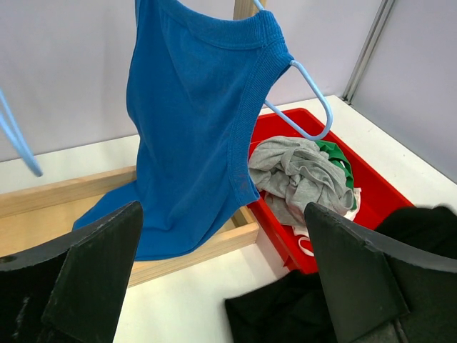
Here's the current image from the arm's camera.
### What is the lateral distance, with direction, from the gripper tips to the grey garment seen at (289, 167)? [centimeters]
In the left-right direction, the grey garment seen at (289, 167) is displaced from the claw by 11.3 cm to the right.

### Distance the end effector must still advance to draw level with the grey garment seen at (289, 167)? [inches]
The remaining forward travel before the fingers are even with the grey garment seen at (289, 167) is 10.6 in.

